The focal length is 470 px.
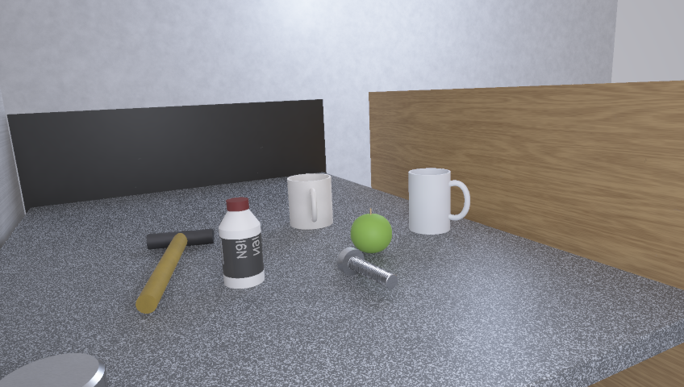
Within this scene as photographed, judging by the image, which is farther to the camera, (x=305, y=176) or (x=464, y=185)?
(x=305, y=176)

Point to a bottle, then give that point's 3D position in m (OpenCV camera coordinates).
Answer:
[241, 246], at (-0.133, 0.070, 0.618)

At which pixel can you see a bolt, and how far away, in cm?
[356, 264], 63.5 cm

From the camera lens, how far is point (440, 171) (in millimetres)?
865

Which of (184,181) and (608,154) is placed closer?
(608,154)

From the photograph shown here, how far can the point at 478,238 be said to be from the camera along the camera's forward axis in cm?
79.7

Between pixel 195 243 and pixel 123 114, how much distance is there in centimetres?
60.9

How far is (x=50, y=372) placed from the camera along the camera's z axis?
0.390 m

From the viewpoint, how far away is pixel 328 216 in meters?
0.905

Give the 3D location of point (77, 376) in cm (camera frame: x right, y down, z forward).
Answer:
(-21.7, 15.1, 38.2)

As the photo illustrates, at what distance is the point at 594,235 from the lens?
2.894 ft

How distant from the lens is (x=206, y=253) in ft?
2.551

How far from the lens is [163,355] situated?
0.474 meters

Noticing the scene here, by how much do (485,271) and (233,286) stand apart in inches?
13.75

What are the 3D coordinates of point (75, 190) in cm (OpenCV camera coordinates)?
(-69.7, -0.7, 121.6)

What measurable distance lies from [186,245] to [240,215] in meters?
0.245

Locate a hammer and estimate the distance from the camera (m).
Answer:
(168, 262), 0.673 m

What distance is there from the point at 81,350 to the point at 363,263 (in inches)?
13.43

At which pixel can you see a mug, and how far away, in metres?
(310, 201), 0.879 metres

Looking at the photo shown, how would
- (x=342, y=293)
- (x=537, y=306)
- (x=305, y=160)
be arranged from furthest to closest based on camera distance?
(x=305, y=160)
(x=342, y=293)
(x=537, y=306)

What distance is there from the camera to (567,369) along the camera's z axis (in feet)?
1.392
